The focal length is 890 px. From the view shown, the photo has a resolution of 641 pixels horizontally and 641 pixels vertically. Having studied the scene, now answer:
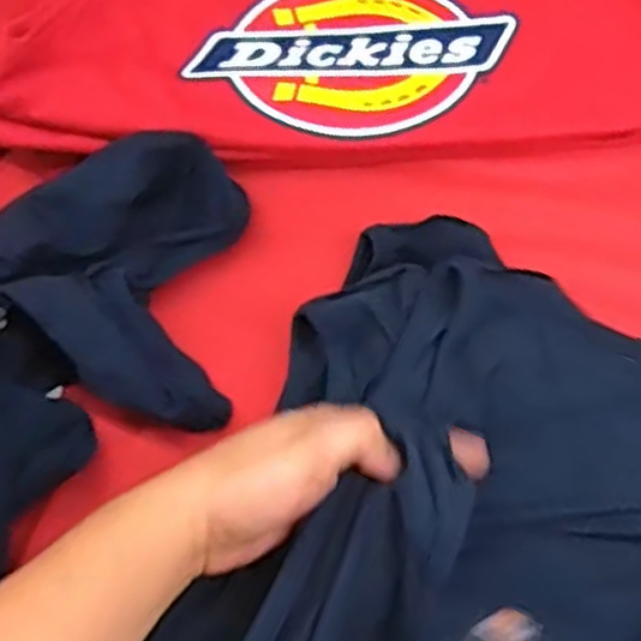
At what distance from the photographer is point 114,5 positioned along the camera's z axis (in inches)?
25.46

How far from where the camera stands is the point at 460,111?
62.4 cm

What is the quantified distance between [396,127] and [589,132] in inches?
5.40

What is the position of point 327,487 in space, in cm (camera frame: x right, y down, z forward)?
(0.4, 8.2, 45.0)

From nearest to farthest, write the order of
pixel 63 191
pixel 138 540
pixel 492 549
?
pixel 138 540 < pixel 492 549 < pixel 63 191

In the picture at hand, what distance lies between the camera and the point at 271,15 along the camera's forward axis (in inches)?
25.75

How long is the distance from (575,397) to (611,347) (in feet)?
0.14

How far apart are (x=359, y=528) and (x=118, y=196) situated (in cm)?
27.1

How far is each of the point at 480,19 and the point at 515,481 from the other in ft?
1.10

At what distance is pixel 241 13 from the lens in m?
0.65

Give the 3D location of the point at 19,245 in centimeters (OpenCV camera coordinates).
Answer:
(-18.6, -4.8, 57.1)

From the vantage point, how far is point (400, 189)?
632 millimetres

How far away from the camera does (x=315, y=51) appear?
2.109 feet

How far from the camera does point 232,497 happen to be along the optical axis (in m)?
0.43

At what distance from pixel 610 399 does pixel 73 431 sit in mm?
338

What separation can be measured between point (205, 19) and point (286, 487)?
1.232ft

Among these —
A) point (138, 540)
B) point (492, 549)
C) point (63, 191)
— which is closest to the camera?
point (138, 540)

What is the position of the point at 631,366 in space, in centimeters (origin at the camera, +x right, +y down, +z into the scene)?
(19.7, 2.9, 55.5)

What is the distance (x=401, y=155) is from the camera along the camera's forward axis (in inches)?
24.85

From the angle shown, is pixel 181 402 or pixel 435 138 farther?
pixel 435 138

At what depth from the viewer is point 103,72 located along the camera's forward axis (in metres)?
0.62

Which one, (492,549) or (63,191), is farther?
(63,191)

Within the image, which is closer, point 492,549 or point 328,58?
point 492,549
